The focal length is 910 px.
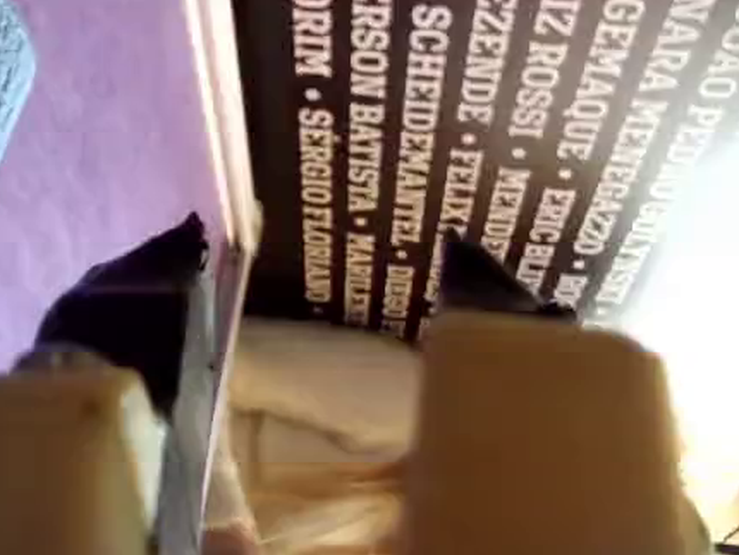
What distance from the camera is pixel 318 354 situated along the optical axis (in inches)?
40.92

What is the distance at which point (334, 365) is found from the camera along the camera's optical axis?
3.399 ft

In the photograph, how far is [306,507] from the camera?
1048mm

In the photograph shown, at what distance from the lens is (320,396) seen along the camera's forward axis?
1031 mm

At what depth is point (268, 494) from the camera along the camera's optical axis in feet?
3.460

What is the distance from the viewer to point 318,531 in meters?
1.042

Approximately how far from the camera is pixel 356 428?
3.384 feet

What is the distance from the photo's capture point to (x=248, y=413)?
106.2 centimetres

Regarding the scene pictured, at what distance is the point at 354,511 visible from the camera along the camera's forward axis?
1.043 metres

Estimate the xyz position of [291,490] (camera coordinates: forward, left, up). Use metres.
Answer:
(1.057, 0.092, -0.252)
